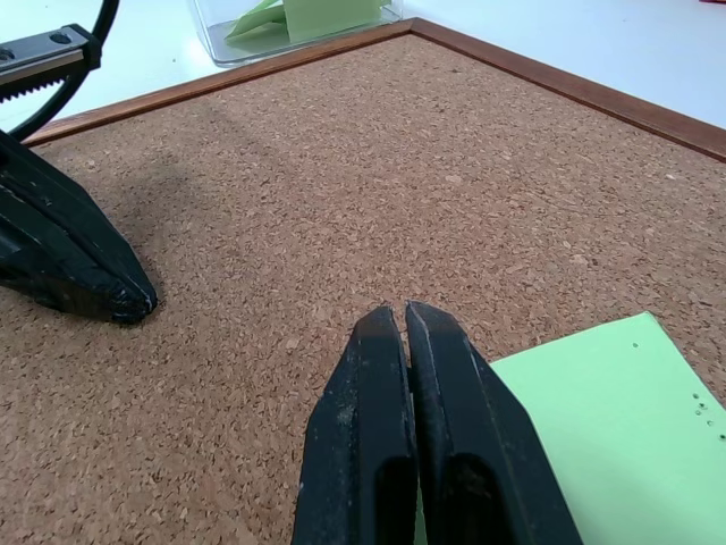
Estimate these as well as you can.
Which one is farther, camera-wise: the green note at (601, 420) or the spot at pixel (169, 151)?
1. the spot at pixel (169, 151)
2. the green note at (601, 420)
1

Which one is farther, camera-wise: the spot at pixel (377, 387) or the spot at pixel (577, 83)?
1. the spot at pixel (377, 387)
2. the spot at pixel (577, 83)
2

Which one is farther, camera-wise: the spot at pixel (470, 385) or the spot at pixel (186, 295)?
1. the spot at pixel (186, 295)
2. the spot at pixel (470, 385)
1

